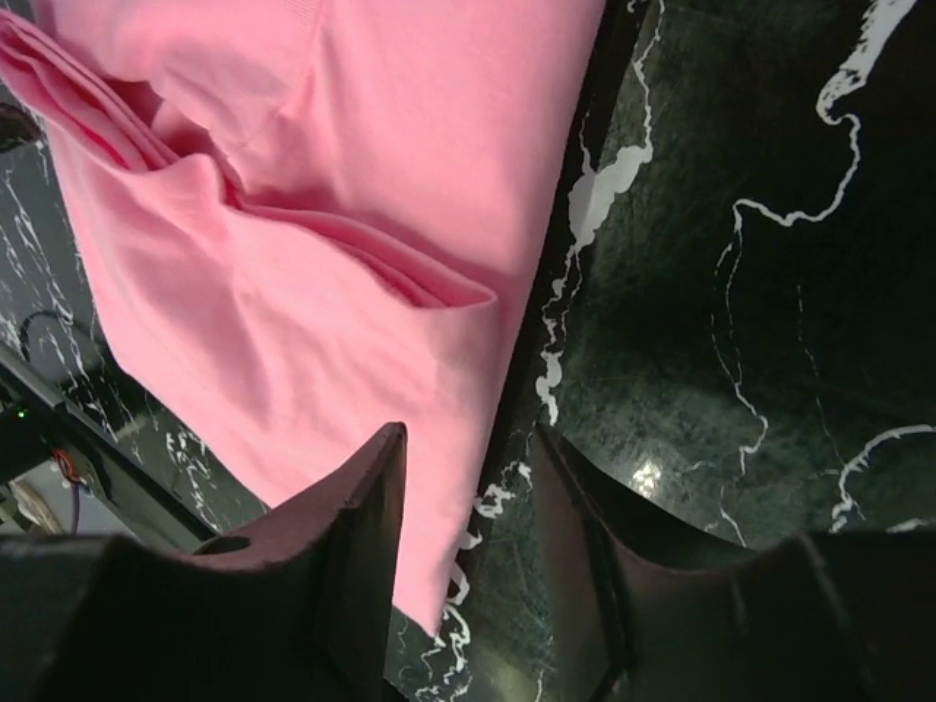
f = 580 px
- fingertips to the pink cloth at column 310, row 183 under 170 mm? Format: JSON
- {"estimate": true}
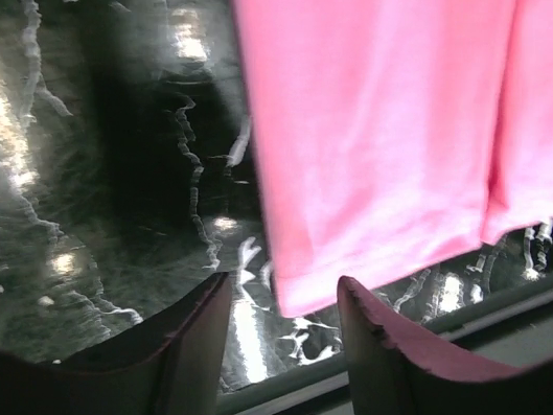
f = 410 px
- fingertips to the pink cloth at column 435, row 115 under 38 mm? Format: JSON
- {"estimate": false}
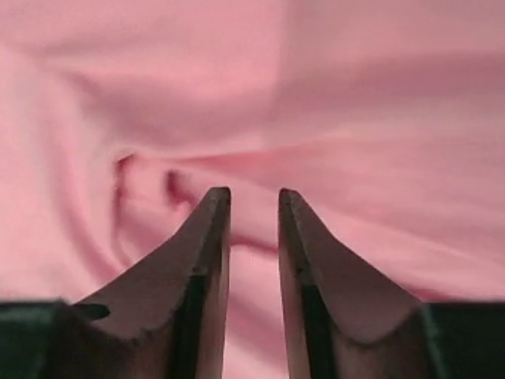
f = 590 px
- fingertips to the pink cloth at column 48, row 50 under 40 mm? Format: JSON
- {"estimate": false}
